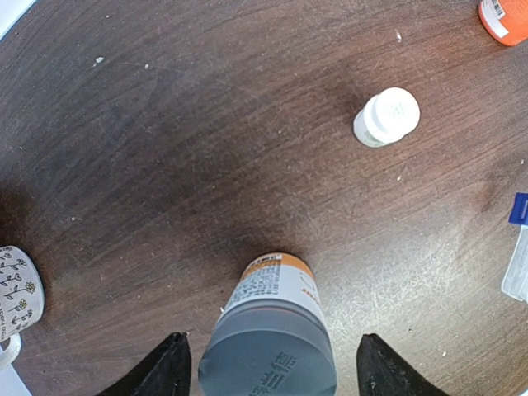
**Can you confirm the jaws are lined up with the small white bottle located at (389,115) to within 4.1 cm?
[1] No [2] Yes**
[1] No

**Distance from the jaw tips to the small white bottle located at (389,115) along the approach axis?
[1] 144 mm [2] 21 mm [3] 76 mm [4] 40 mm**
[3] 76 mm

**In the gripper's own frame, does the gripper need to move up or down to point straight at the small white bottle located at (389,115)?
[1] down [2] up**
[2] up

